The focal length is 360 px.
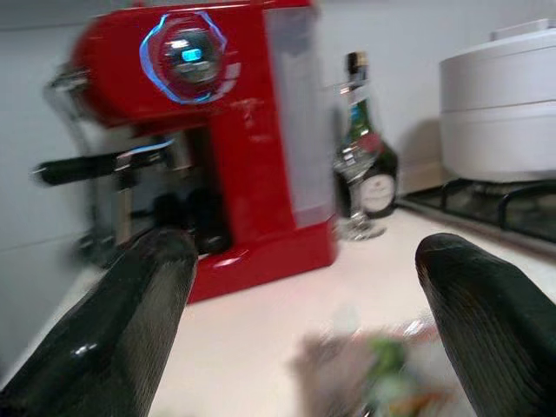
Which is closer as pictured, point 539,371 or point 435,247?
point 539,371

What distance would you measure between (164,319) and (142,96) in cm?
27.8

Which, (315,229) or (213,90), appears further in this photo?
(315,229)

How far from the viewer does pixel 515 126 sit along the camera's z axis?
1.381 ft

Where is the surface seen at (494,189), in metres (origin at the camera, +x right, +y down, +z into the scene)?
(0.297, -0.025, 0.479)

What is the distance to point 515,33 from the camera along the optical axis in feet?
1.511

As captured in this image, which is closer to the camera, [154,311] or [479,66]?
[154,311]

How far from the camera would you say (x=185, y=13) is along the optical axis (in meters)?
0.302

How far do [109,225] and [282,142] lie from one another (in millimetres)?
214

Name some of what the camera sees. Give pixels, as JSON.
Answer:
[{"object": "glass", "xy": [354, 186]}]

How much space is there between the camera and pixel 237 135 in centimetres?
34.9

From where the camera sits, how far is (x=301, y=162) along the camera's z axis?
0.375m

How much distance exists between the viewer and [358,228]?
48.1 cm

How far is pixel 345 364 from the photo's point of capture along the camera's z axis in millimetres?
190

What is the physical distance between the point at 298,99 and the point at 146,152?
0.550 ft

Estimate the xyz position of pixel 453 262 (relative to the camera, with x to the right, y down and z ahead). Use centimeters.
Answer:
(4.1, 1.3, 8.2)

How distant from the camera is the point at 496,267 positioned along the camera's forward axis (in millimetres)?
72

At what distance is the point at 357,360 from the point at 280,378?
76 millimetres
